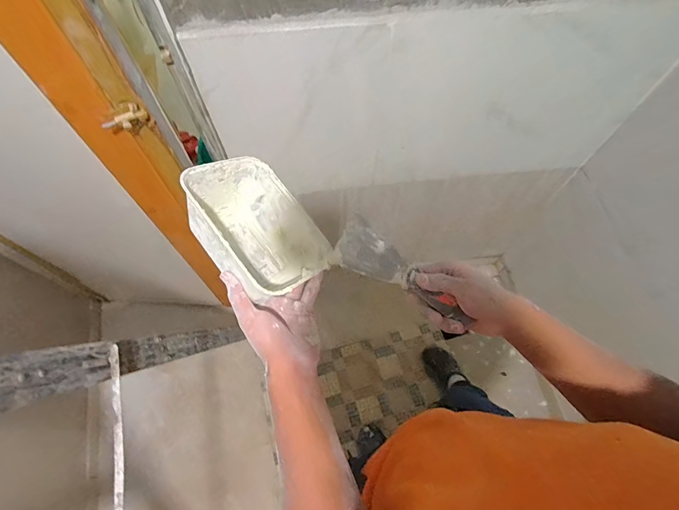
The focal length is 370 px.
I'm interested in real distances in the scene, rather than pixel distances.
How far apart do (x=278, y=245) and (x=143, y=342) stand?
0.30m

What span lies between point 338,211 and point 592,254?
0.88 m

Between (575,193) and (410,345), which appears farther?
(410,345)

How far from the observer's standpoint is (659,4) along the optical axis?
67.9 cm

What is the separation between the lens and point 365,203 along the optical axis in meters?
1.13

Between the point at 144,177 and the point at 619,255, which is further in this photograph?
the point at 619,255

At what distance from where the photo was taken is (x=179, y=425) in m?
1.31

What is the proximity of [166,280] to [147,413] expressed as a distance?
61.9 cm

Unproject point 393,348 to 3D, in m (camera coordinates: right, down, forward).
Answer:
(0.215, 0.376, 1.470)

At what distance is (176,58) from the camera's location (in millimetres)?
648

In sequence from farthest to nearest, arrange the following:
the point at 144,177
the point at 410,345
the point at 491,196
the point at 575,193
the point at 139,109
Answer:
the point at 410,345 → the point at 491,196 → the point at 575,193 → the point at 144,177 → the point at 139,109

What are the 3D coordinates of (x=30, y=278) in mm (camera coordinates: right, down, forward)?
(-1012, 76, 1202)

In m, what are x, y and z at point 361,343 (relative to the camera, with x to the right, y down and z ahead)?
(0.088, 0.358, 1.480)

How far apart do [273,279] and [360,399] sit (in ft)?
3.51

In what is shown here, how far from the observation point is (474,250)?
1476mm

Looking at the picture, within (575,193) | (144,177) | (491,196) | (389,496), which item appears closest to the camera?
(389,496)

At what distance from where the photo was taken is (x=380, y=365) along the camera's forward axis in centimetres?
144.9

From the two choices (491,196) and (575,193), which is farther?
(491,196)

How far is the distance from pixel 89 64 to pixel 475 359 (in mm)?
1459

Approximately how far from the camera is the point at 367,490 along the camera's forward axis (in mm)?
463

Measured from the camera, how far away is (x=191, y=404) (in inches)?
52.60

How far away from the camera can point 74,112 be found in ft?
1.95

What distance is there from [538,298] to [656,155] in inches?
29.95
